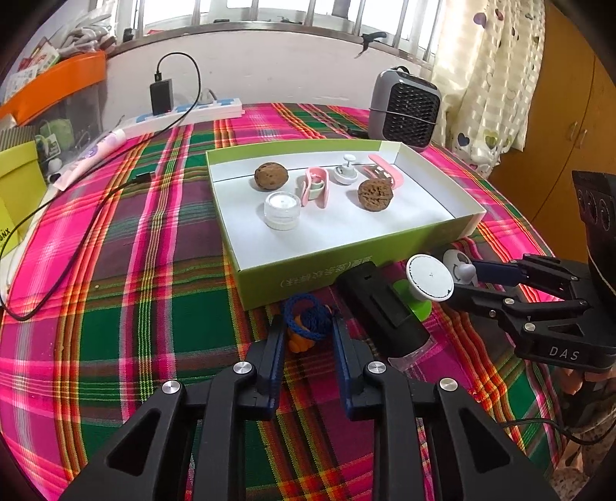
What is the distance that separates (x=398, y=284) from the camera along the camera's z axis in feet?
0.51

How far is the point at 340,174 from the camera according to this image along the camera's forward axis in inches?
8.73

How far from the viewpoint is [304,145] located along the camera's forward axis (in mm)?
221

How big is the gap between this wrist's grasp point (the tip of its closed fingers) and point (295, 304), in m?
0.01

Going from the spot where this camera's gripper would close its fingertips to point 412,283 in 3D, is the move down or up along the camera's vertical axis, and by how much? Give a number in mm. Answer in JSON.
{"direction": "up", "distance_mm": 23}

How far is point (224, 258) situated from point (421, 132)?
346 millimetres

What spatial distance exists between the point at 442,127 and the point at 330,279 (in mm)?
808

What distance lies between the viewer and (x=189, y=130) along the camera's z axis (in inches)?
12.19

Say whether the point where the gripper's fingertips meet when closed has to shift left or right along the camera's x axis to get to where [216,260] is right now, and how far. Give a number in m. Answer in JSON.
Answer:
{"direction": "left", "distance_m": 0.061}

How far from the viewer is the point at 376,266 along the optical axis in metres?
0.14

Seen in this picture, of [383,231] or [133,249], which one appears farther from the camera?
[383,231]

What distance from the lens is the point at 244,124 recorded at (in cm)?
33.2

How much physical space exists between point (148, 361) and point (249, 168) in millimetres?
188

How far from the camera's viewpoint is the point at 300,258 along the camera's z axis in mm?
113

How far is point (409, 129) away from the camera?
30.1 cm

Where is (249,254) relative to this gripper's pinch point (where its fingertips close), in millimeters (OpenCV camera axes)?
(-39, -40, 26)

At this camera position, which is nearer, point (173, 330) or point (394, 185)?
point (173, 330)

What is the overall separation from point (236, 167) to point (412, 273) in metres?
0.18

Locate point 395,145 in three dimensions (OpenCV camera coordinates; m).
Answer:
(0.114, -0.151, 0.266)

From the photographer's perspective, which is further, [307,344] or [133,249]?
[133,249]

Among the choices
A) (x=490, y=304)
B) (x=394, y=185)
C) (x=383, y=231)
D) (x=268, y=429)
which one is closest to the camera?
(x=268, y=429)

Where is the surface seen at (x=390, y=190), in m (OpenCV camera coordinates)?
(0.074, -0.064, 0.197)

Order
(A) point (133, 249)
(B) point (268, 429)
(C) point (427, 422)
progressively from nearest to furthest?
(C) point (427, 422)
(B) point (268, 429)
(A) point (133, 249)

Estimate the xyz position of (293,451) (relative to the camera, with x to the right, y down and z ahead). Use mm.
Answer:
(-7, 89, 86)

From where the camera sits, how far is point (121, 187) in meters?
0.19

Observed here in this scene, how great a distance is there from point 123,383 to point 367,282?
0.15 metres

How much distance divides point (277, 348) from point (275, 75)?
623 mm
